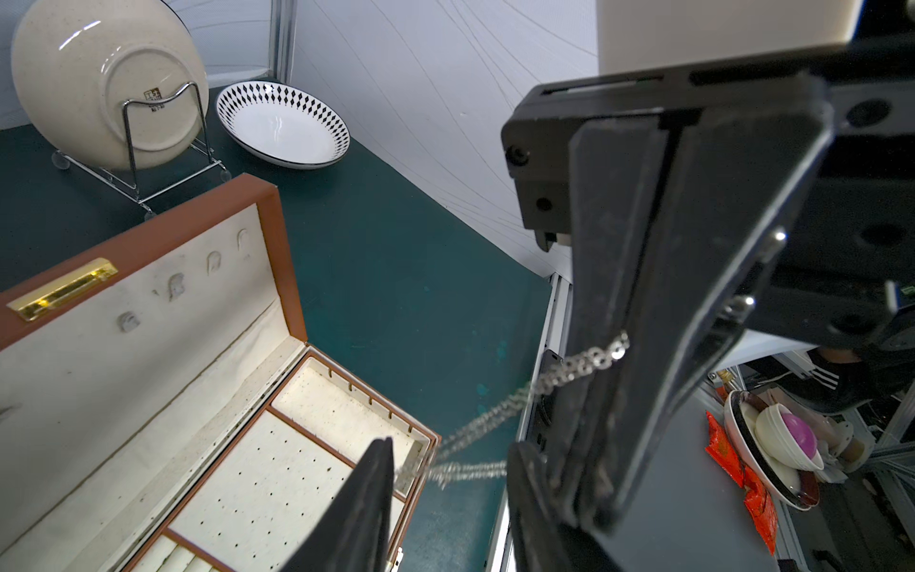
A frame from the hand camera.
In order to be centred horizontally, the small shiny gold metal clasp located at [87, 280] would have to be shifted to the right.
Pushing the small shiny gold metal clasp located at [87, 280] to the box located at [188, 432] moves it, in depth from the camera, farther
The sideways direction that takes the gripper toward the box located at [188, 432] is left.
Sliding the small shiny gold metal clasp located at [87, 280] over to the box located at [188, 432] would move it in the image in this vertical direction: down.
